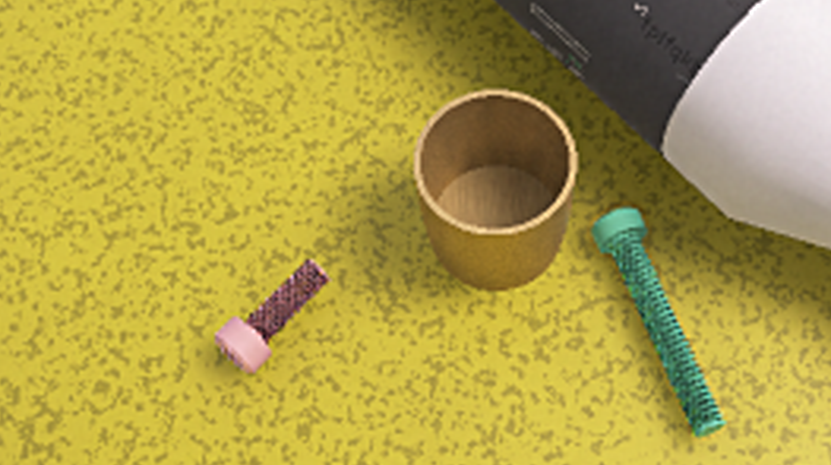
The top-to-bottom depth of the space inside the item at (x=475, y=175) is 32 millimetres.
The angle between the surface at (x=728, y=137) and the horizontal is 63°.
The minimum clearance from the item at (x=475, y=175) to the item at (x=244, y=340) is 25 millimetres.
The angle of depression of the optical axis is 65°.
